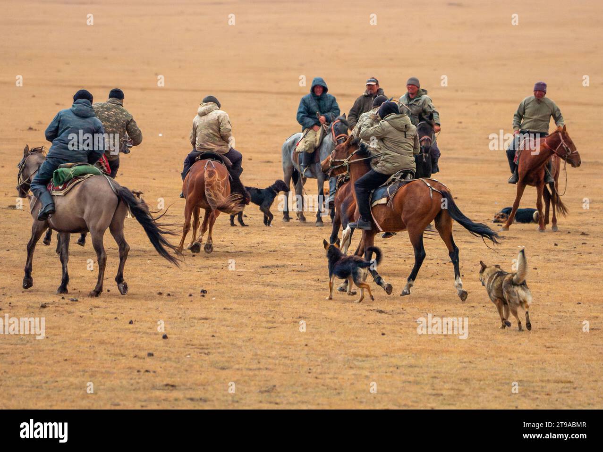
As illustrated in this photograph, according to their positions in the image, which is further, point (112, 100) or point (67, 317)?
point (112, 100)

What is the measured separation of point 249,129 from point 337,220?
2046cm

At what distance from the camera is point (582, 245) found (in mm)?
16101

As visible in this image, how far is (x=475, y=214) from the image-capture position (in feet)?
64.6

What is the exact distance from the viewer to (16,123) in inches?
1254

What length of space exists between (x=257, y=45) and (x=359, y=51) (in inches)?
261

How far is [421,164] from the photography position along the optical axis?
54.2ft

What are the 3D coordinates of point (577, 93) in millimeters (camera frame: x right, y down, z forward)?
(12869, -6181, 43196)

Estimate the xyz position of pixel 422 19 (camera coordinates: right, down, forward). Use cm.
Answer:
(915, -1561, 6980)

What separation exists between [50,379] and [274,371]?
1931mm

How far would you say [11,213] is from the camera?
59.8 ft

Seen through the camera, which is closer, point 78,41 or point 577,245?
point 577,245

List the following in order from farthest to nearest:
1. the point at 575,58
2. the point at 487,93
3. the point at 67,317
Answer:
the point at 575,58
the point at 487,93
the point at 67,317

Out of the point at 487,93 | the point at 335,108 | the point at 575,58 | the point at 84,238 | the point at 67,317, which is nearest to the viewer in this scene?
the point at 67,317

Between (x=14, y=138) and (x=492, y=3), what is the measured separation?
5691 centimetres

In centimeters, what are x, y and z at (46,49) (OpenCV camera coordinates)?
(-1465, -1012, 5315)

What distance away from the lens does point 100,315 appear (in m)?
10.2

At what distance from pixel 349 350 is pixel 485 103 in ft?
106

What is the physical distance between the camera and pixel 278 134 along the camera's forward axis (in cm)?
3256

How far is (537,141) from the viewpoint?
17289mm

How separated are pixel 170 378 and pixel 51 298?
3.66 meters

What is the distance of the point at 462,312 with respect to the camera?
10.9 m
